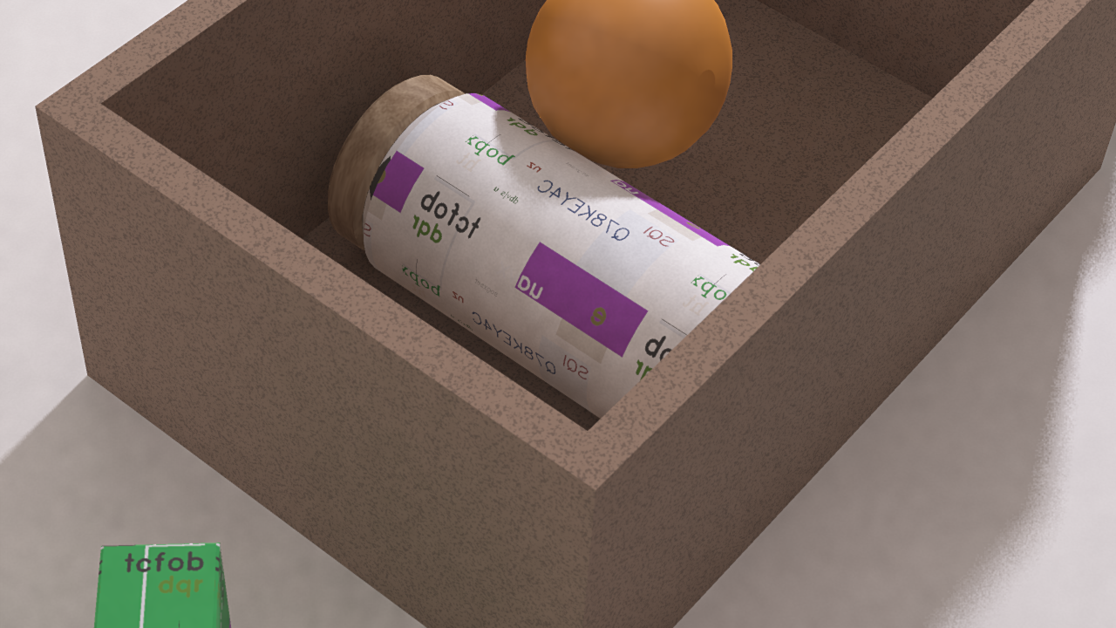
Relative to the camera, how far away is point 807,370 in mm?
623

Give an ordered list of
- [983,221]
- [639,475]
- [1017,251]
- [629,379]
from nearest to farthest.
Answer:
[639,475]
[629,379]
[983,221]
[1017,251]

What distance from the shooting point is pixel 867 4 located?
31.10 inches

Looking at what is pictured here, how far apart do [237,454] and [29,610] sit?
0.249 feet

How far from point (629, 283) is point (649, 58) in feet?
0.236

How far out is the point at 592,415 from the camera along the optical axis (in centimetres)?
69.6

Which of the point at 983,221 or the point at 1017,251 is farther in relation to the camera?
the point at 1017,251

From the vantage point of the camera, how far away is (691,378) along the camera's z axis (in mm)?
557

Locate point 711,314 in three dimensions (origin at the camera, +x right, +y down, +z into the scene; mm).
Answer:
(40, 0, 571)

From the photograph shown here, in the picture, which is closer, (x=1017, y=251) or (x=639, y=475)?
(x=639, y=475)

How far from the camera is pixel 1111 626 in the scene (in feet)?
2.153

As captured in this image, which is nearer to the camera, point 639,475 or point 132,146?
point 639,475

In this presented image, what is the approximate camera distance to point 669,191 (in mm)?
761

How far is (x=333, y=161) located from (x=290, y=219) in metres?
0.024

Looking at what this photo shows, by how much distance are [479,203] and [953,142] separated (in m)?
0.145

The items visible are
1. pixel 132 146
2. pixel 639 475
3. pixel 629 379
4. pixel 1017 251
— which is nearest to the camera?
pixel 639 475

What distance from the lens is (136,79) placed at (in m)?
0.619

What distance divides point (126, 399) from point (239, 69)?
114mm

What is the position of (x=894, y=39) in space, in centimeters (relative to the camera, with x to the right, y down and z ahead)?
(12.2, -9.9, 79.2)

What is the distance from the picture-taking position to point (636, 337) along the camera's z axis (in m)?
0.644

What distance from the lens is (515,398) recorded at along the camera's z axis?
0.550 meters

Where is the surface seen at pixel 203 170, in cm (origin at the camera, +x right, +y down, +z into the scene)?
(-10.8, -4.4, 67.0)

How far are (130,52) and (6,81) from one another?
17.8 cm
